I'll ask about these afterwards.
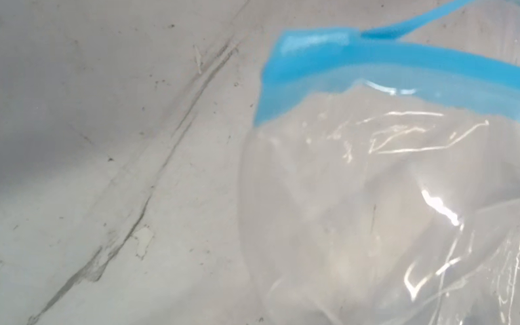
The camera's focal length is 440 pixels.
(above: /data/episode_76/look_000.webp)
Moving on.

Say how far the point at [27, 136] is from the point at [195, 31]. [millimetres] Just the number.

64

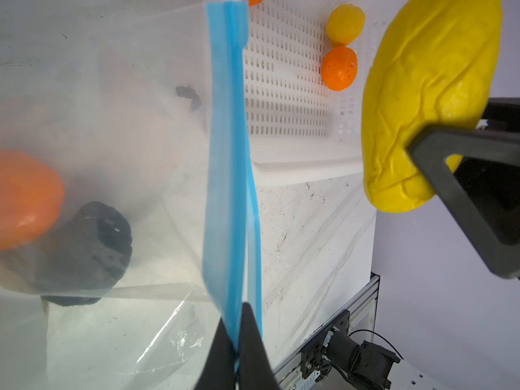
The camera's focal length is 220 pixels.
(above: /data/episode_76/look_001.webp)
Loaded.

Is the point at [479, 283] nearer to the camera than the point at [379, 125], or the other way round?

point at [379, 125]

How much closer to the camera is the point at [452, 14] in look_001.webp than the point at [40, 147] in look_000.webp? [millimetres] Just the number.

70

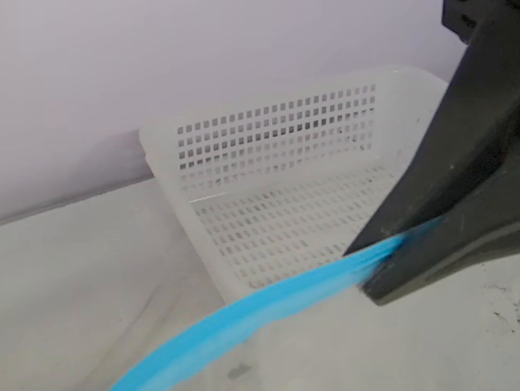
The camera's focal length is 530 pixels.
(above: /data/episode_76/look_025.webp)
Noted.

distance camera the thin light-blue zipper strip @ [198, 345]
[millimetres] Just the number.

124

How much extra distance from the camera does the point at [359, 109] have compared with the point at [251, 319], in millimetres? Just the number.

572

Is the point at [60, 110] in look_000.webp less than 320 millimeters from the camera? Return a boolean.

True

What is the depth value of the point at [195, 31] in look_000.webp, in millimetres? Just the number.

171

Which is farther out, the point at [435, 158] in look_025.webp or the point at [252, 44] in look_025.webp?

point at [252, 44] in look_025.webp

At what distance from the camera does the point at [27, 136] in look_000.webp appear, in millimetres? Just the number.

167

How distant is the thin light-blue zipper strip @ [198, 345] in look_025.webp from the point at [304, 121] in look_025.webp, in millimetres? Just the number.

571

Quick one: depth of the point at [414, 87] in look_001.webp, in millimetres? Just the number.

109

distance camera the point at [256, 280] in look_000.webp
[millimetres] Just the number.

191

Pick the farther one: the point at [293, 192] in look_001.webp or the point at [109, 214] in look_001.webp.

point at [293, 192] in look_001.webp

